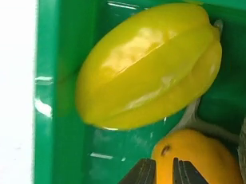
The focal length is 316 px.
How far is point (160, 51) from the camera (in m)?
0.165
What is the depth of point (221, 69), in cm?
21.8
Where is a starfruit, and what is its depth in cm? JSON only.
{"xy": [151, 75], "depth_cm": 16.9}
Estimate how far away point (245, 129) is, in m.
0.171
